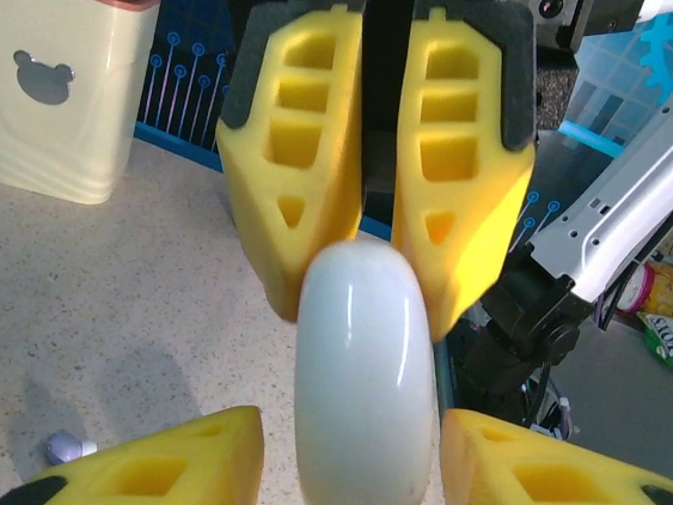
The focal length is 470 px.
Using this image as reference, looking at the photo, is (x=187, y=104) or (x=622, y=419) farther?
(x=187, y=104)

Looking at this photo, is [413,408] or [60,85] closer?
[413,408]

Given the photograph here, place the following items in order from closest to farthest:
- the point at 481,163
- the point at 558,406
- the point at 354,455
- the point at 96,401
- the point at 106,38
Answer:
1. the point at 354,455
2. the point at 481,163
3. the point at 96,401
4. the point at 106,38
5. the point at 558,406

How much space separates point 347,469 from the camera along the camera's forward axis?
0.06 meters

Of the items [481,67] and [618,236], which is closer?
[481,67]

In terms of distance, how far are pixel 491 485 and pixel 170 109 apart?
0.74m

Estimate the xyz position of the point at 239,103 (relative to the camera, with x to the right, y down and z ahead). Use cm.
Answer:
(-1.9, -3.0, 9.4)

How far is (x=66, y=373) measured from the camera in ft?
1.05

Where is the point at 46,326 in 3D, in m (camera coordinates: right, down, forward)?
(-0.216, 0.055, 0.346)

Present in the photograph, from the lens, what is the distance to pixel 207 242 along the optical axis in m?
0.51

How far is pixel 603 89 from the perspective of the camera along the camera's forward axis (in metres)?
0.62

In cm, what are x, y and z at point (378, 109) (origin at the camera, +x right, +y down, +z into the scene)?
(1.2, -4.2, 13.9)

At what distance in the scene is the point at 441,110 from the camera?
0.303 feet

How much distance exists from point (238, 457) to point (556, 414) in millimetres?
493

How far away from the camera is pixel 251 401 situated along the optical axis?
358 millimetres

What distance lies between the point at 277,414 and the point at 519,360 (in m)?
0.22

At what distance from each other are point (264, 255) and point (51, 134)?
44.8cm

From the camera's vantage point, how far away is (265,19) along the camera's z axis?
0.344 ft

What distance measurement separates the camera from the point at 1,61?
402 millimetres

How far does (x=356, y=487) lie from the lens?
0.06 m

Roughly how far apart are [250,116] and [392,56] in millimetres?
54

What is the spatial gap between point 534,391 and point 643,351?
0.37 m

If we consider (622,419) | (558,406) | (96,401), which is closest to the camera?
(96,401)
